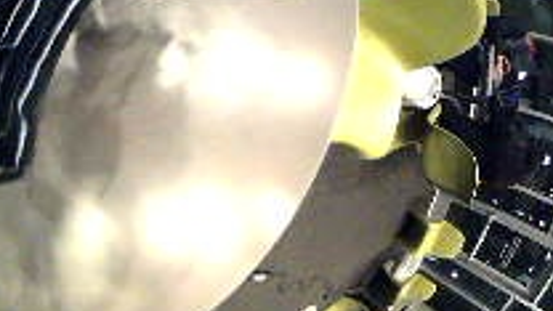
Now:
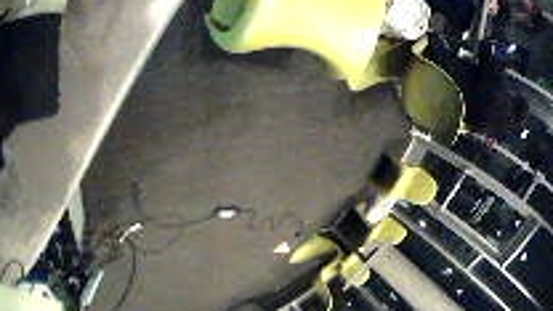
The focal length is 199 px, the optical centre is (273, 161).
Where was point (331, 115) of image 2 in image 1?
[355, 181]
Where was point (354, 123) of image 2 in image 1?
[379, 186]
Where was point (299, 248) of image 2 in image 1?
[326, 310]
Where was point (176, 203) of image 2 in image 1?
hidden
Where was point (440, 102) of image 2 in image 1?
[456, 167]
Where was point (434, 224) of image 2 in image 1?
[464, 276]
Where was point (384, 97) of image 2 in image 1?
[405, 158]
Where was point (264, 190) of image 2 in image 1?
[295, 254]
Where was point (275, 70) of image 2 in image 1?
hidden
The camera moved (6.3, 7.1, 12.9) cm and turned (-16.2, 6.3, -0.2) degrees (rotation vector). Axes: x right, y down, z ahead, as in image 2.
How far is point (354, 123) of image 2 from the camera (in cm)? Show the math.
Same point in image 1: (379, 186)
Lens distortion: too large to triangulate
Depth by eye ~ 164.9 cm
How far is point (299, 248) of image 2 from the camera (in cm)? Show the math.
Same point in image 1: (326, 310)
Lens distortion: too large to triangulate
Depth by eye ~ 239.2 cm
